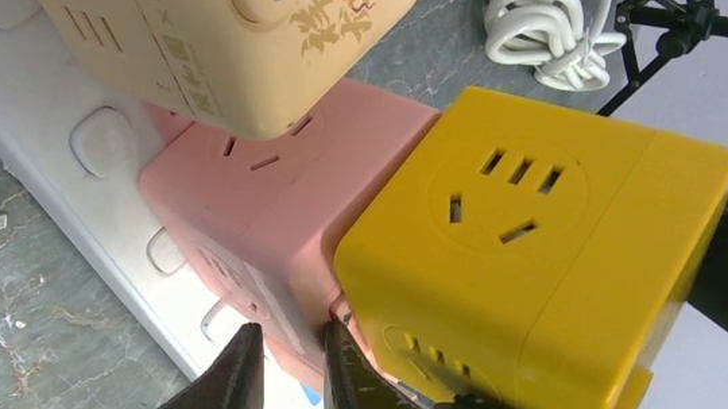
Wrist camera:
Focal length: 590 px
How far laterally do the gripper fingers have to travel to be aligned with the socket near 519,251? Report lengths in cm.
Answer: 4.5cm to the right
